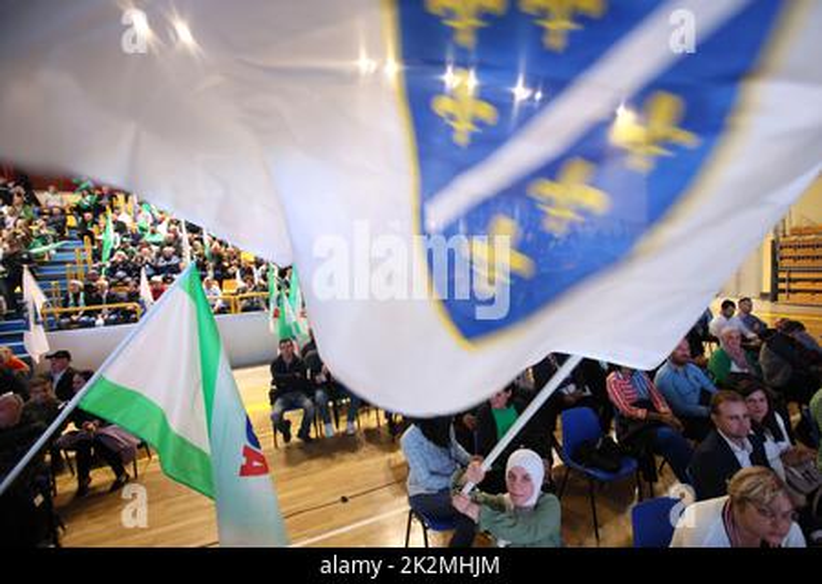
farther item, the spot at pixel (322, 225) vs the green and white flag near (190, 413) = green and white flag near (190, 413)
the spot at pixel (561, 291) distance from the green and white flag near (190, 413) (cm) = 168
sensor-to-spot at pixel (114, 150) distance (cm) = 192
